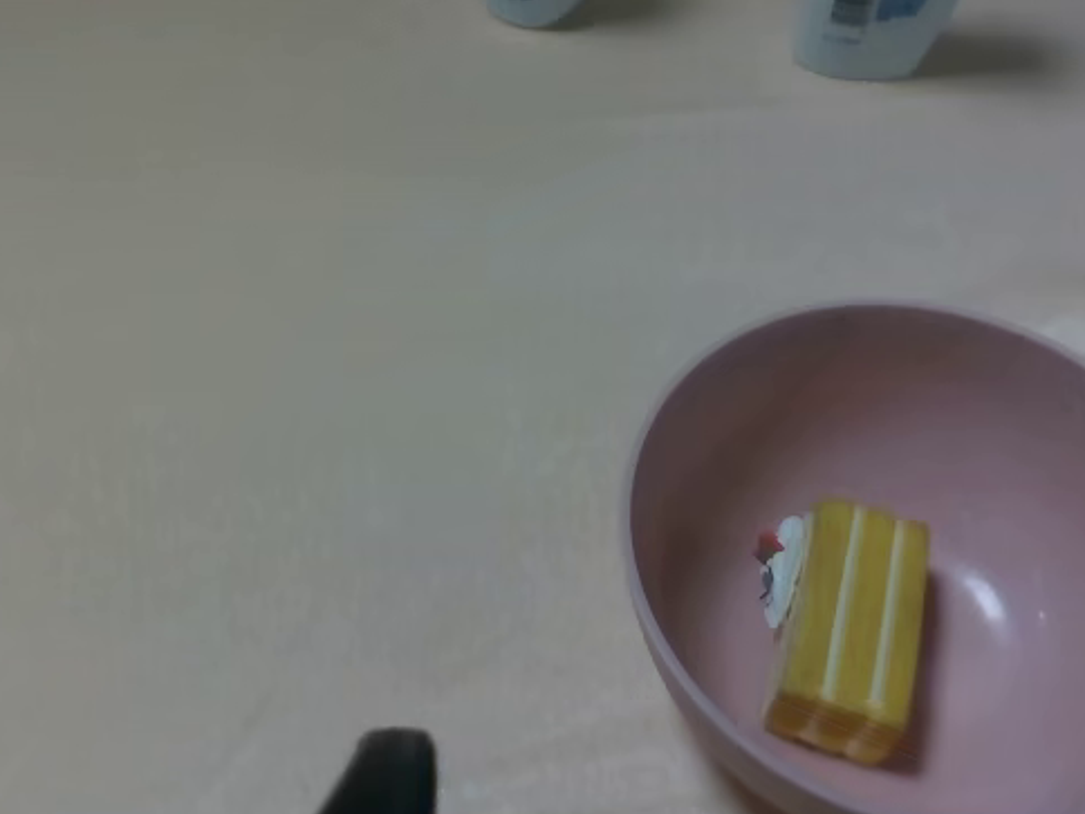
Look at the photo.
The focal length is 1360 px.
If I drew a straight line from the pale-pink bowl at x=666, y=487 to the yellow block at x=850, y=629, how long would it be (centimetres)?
roughly 6.3cm
